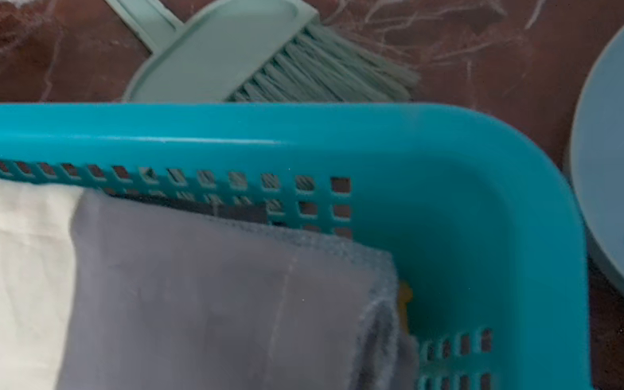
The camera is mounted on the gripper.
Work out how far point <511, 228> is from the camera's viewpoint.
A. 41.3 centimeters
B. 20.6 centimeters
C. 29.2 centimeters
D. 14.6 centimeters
D
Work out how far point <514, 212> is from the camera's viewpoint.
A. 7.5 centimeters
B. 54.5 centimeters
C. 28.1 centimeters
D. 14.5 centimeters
D
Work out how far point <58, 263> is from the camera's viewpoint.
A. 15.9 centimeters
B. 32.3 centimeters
A
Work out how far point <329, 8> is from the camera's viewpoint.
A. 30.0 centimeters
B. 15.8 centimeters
A
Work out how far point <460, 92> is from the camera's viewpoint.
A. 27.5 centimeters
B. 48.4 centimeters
A
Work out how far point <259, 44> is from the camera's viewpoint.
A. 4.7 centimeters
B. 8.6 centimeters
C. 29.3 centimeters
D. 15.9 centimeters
C
